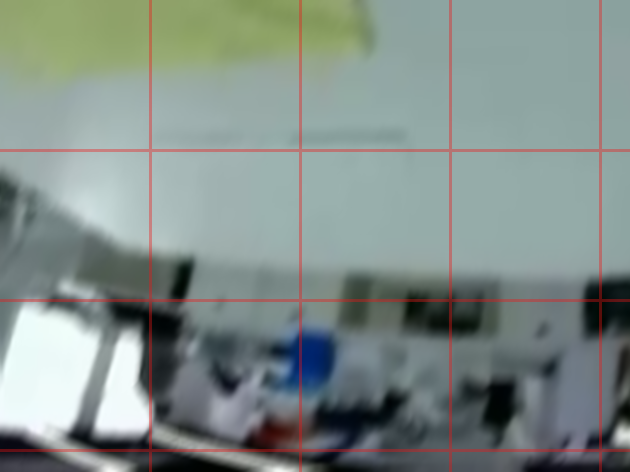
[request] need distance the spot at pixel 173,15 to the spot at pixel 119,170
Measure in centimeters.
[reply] 41 centimeters
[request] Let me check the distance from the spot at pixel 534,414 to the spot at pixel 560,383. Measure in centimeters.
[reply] 205 centimeters
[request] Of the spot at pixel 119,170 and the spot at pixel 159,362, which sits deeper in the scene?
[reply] the spot at pixel 159,362
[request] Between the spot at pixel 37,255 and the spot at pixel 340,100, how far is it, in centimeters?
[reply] 248 centimeters
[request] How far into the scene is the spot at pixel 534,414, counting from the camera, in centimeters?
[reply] 388 centimeters
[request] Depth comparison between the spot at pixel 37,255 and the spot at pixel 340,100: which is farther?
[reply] the spot at pixel 37,255
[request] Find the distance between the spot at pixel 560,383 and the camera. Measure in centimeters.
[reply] 214 centimeters
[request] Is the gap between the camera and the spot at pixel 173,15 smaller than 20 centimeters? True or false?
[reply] false
